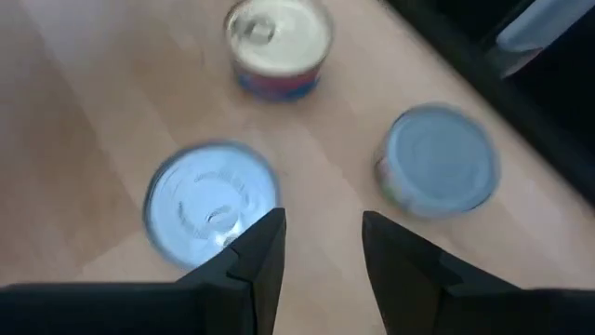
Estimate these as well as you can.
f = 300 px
fingertips to the gold-topped tin at pixel (278, 46), forward component along the tool axis only? Use inches. Round it.
Looks like 6 inches.
Where does the gold-topped tin at pixel (278, 46) sit laterally compared with the fingertips? Use inches. Round it.
1 inch left, roughly.
In the camera's picture, would you move the gripper up or down to point at the gold-topped tin at pixel (278, 46)?
Looks like up.
